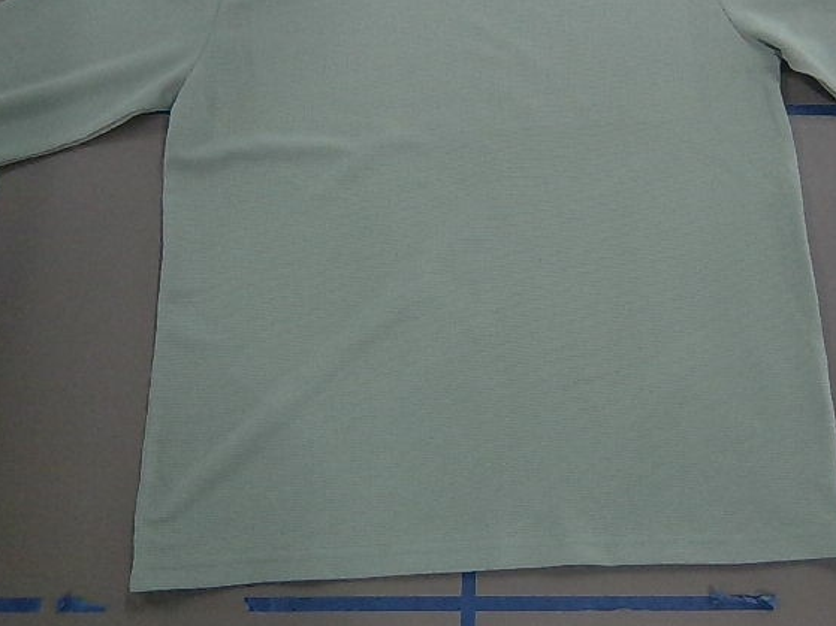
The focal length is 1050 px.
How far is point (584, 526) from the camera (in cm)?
77.0
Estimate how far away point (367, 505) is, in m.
0.778
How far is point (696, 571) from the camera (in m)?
0.766
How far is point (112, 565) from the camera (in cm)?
76.3
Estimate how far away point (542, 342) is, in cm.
82.5
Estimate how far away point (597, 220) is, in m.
0.861
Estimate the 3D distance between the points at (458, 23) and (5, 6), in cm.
40.2
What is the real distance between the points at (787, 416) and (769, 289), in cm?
10.4
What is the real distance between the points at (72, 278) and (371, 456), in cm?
28.5
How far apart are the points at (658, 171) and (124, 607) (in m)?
0.533
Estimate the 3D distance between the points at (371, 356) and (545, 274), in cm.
15.3
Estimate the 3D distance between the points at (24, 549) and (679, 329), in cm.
51.8
